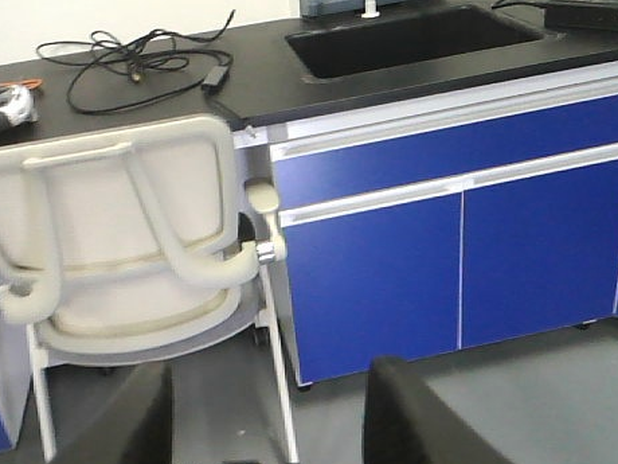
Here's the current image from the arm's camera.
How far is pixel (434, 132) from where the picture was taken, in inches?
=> About 53.3 in.
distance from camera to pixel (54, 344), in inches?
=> It's about 47.0 in away.
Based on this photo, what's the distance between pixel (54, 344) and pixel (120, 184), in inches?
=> I get 15.0 in.
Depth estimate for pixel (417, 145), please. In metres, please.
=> 1.358 m.
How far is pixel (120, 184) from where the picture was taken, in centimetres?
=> 100.4 cm.
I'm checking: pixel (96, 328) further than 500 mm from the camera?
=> Yes.
